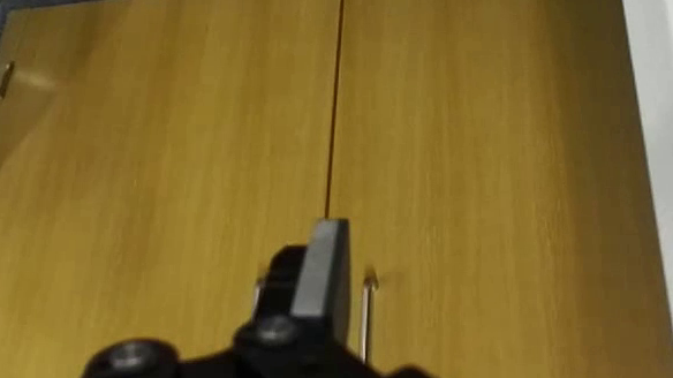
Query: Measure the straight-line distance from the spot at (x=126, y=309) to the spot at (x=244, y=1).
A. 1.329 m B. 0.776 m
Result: B.
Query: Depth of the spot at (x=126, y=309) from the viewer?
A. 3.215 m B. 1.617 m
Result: B.
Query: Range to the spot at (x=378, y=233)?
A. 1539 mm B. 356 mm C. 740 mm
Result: A.
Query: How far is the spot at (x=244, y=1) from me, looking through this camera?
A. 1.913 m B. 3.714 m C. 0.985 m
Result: A.
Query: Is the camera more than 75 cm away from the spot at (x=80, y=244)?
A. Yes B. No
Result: A.
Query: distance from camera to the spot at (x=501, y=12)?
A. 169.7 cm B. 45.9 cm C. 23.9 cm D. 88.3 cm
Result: A.
